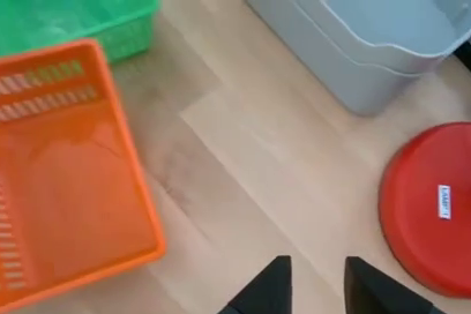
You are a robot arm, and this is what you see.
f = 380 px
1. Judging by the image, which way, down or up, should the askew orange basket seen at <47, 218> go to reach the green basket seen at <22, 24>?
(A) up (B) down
(A) up
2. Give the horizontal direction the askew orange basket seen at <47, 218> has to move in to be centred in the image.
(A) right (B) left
(A) right
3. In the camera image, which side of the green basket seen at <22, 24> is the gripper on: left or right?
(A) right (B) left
(A) right
